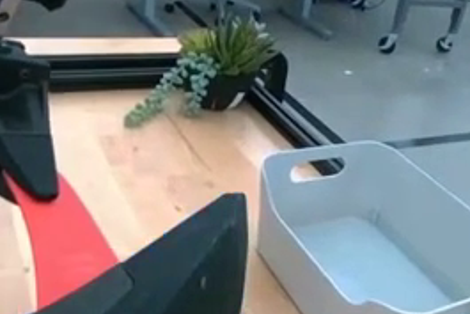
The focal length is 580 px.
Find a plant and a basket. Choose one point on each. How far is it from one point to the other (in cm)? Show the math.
Plant: at (227, 50), depth: about 66.4 cm
Basket: at (369, 245), depth: about 51.3 cm
Difference in the image plane: about 24.1 cm
Depth difference = 66.4 - 51.3 = 15.1 cm
Total distance = sqrt(difference in the image plane^2 + depth difference^2) = sqrt(24.1^2 + 15.1^2) = 28.4 cm
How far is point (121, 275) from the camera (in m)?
0.072
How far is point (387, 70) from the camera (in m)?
3.467
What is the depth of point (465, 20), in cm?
492.3
